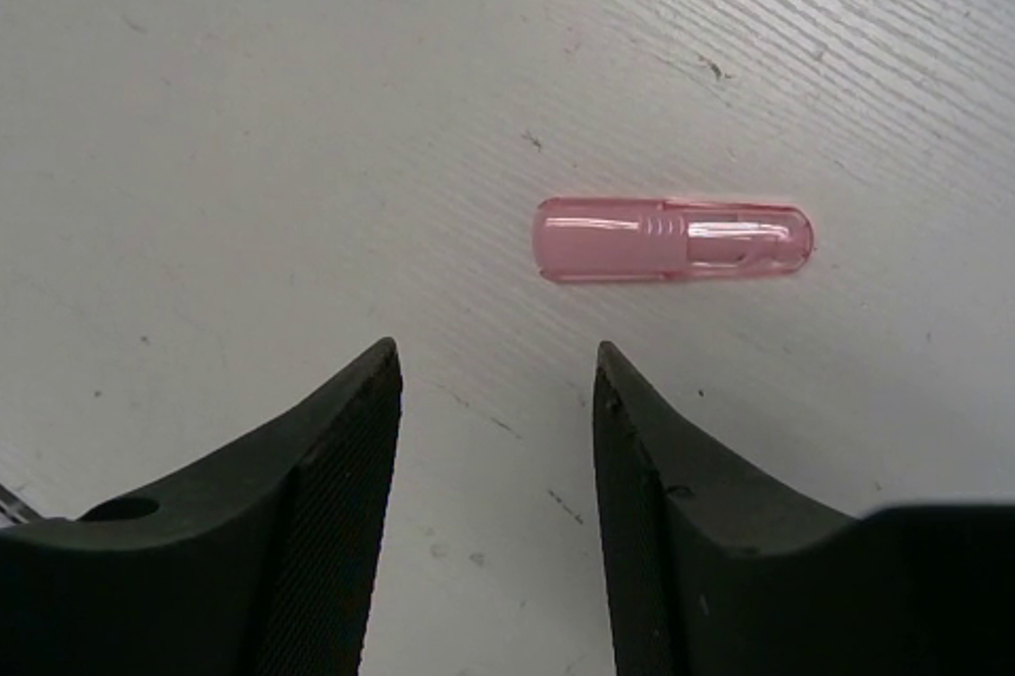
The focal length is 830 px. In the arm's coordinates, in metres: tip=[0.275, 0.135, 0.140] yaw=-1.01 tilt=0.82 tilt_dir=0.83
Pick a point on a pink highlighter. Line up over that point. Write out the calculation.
Pink highlighter: pixel (588, 238)
Going straight down, the gripper lands at: (615, 283)
Error right in the image ≈ -0.008 m
Error up in the image ≈ 0.015 m
Image right, in the arm's axes = (cos(yaw), sin(yaw)) = (cos(-1.01), sin(-1.01)) = (0.532, -0.847)
Image up, in the arm's axes = (-sin(yaw), cos(yaw)) = (0.847, 0.532)
Move = error right · image right + error up · image up = -0.008 · (0.532, -0.847) + 0.015 · (0.847, 0.532) = (0.008, 0.015) m
Target = tip + move = (0.275, 0.135) + (0.008, 0.015) = (0.283, 0.150) m
Distance to move = √(0.008² + 0.015²) = 0.017 m
Lined up already (within 0.02 m)? 0.017 < 0.02, so yes
